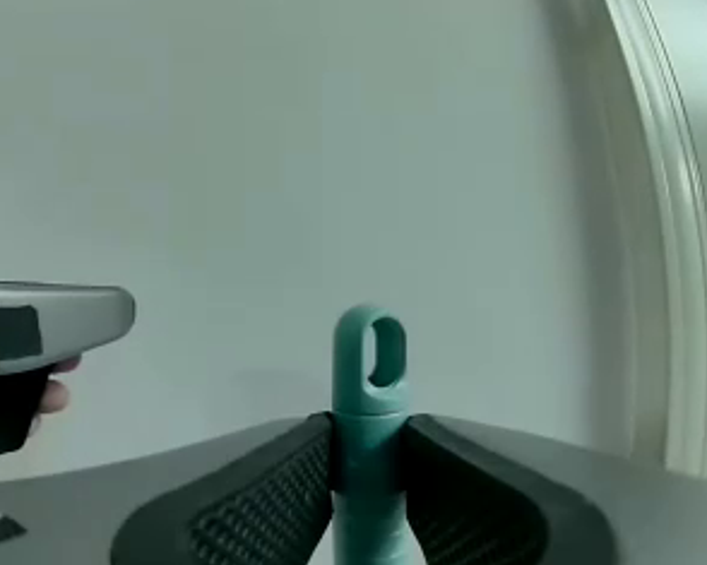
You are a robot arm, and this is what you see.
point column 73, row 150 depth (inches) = 9.0
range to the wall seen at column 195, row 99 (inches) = 9.3
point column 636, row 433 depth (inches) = 9.0
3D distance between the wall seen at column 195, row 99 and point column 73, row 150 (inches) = 4.2
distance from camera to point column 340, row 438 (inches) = 4.2
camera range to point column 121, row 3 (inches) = 9.5
